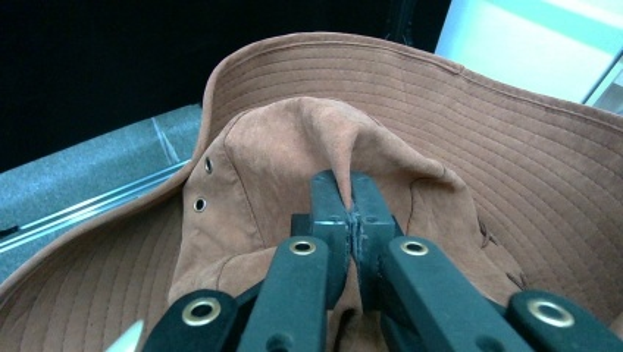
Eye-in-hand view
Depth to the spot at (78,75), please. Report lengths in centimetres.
111.0

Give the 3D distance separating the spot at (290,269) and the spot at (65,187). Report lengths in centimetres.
160.7

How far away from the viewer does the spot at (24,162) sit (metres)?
1.259

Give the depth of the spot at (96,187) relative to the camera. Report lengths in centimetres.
131.8

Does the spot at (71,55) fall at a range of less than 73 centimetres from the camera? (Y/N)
N

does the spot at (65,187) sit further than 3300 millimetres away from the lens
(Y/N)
N

